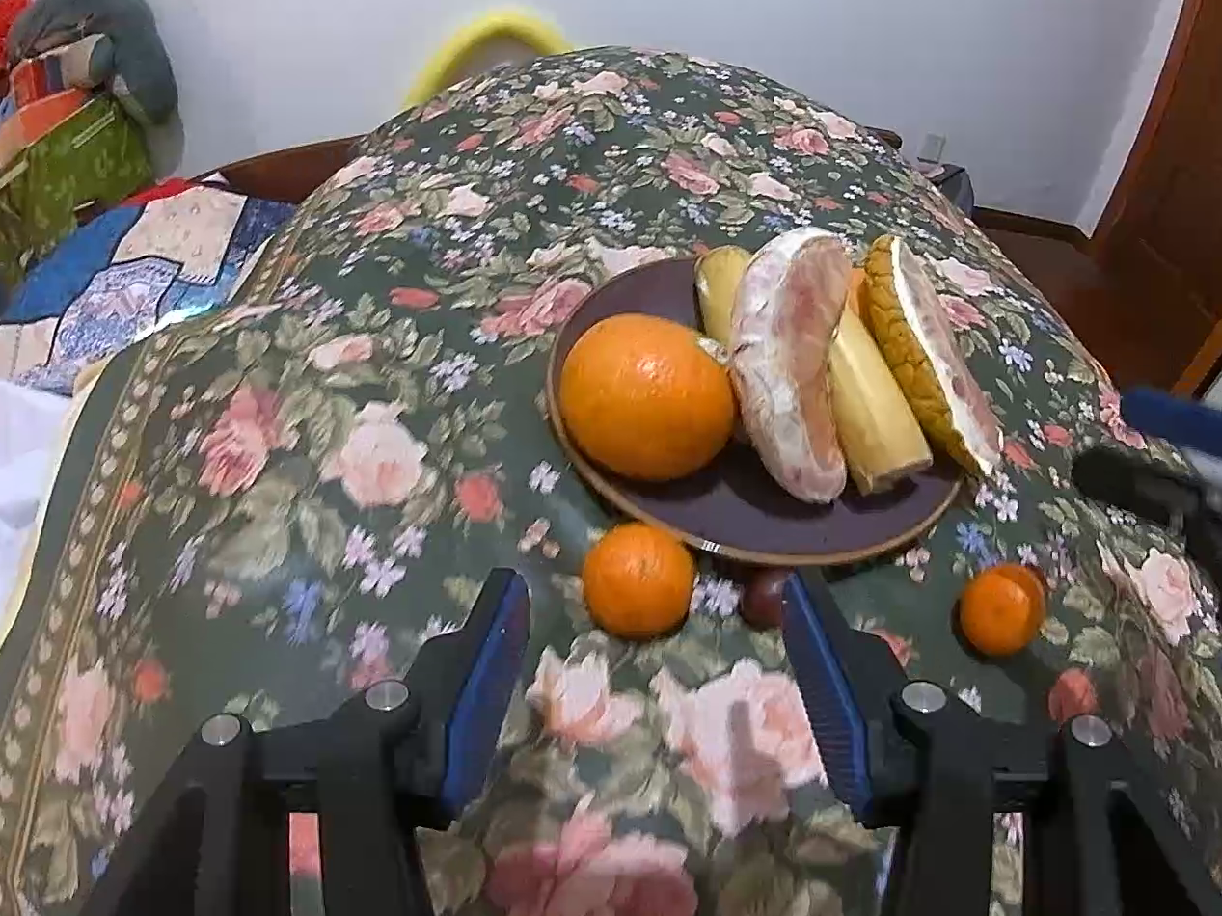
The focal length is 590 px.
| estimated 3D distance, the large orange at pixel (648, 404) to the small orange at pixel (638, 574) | 0.056 meters |
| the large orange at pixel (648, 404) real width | 0.055 meters |
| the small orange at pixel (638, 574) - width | 0.035 meters |
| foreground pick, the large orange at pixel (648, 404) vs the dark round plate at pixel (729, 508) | The large orange |
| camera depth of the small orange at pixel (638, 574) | 0.180 meters |
